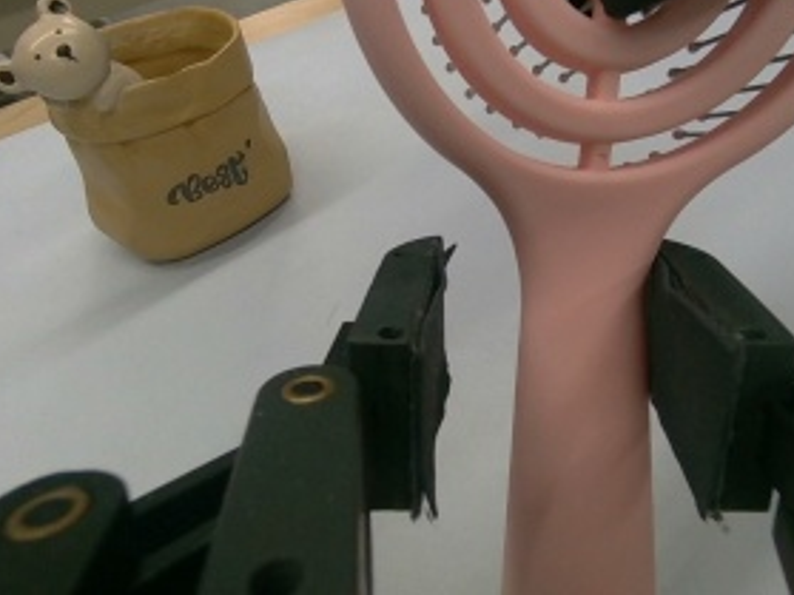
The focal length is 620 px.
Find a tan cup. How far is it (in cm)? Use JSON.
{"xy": [183, 160], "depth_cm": 23.6}
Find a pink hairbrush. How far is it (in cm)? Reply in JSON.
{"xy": [590, 212], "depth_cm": 8.4}
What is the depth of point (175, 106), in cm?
22.5
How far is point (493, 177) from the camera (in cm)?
8.1
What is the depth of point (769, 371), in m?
0.070
